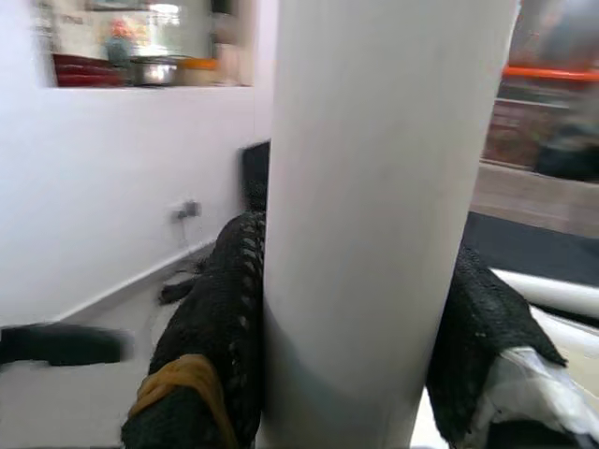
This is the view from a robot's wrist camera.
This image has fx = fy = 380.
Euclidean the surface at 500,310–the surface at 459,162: 0.026 m
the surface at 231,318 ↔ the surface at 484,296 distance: 0.043 m
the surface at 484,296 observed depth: 0.064 m
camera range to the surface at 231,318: 0.061 m
